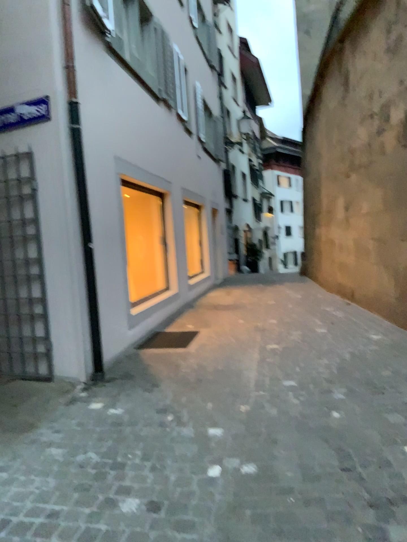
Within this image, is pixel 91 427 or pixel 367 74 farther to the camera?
pixel 91 427

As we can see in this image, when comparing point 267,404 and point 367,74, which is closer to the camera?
point 367,74

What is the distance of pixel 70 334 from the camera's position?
414 centimetres

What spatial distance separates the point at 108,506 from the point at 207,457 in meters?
0.68

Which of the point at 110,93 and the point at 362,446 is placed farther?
the point at 110,93

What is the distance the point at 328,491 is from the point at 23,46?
171 inches

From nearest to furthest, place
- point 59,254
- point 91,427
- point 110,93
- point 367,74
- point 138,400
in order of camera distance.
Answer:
point 367,74 → point 91,427 → point 138,400 → point 59,254 → point 110,93

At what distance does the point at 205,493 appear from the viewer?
7.58 ft

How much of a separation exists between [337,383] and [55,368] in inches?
100

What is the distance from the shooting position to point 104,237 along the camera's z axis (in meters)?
4.27

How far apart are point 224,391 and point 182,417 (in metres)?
0.60

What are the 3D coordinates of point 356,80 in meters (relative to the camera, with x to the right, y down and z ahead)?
(0.57, -0.68, 1.67)

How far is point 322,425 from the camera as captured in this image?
2.99 m

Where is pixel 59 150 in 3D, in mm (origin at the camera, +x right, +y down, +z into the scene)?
(-1273, -1021, 4016)

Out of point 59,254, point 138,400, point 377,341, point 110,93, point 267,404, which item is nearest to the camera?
point 267,404

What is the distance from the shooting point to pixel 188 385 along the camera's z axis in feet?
13.1

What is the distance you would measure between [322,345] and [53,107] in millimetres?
3623

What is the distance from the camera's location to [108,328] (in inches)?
173

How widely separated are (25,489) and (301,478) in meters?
1.46

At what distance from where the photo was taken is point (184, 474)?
249 cm

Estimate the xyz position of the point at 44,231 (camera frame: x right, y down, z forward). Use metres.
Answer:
(-1.46, -0.32, 4.17)

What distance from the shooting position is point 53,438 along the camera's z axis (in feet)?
9.93

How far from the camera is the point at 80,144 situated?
13.2ft
